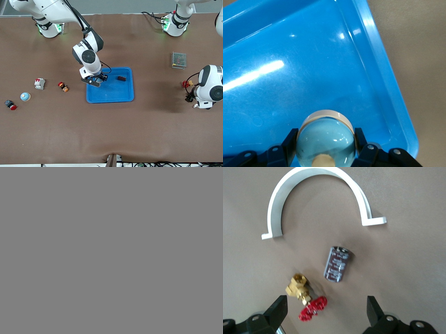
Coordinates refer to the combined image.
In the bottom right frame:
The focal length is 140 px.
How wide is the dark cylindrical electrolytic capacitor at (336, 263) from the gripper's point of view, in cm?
2.8 cm.
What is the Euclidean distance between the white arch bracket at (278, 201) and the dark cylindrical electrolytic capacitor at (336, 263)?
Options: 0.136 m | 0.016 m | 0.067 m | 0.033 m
0.136 m
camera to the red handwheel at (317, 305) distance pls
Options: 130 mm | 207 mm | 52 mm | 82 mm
207 mm
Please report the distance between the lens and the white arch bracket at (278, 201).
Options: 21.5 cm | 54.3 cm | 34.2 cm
21.5 cm
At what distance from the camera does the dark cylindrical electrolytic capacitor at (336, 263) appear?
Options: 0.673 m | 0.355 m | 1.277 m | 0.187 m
0.187 m
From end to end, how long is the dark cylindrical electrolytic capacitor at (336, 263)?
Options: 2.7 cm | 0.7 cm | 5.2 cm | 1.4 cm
5.2 cm
